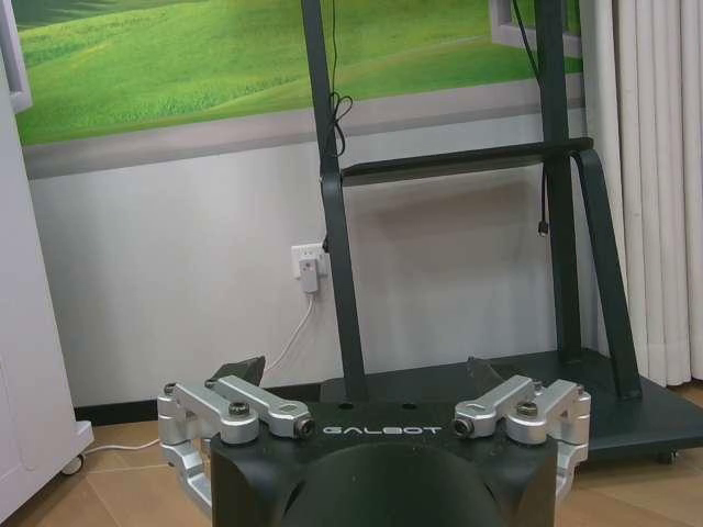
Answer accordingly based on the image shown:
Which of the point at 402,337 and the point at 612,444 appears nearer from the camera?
the point at 612,444

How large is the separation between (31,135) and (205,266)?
0.557m

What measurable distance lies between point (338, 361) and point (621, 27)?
3.314 ft

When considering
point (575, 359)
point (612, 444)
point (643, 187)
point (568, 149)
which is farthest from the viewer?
point (575, 359)

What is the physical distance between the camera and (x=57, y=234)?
3.716ft

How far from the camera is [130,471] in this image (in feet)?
3.100

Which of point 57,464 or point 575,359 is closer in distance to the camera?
point 57,464

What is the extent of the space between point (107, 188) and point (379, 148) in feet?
2.345

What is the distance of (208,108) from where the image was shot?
3.562 feet

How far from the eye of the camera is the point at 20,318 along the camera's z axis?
0.809m

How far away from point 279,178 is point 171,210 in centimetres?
29.5

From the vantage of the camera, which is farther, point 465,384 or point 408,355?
point 408,355

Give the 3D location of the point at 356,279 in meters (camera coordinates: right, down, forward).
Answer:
(0.027, 0.033, 1.130)

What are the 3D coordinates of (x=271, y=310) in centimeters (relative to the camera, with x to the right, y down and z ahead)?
(-19.8, 11.5, 114.8)

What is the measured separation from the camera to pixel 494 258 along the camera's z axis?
44.09 inches

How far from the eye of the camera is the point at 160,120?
3.582 feet

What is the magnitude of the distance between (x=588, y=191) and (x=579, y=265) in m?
0.294

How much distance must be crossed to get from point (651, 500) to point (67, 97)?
1.501 m

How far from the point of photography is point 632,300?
970 millimetres

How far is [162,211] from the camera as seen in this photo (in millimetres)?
1121

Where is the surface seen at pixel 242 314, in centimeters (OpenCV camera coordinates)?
(-27.8, 12.8, 115.1)

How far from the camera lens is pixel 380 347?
1.151 metres

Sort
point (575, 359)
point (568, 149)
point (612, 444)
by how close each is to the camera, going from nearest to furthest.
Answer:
point (612, 444)
point (568, 149)
point (575, 359)
